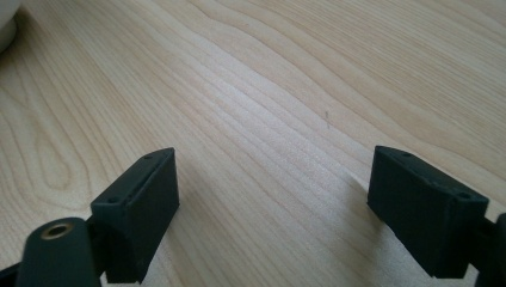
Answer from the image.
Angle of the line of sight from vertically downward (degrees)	29
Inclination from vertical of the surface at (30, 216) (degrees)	90
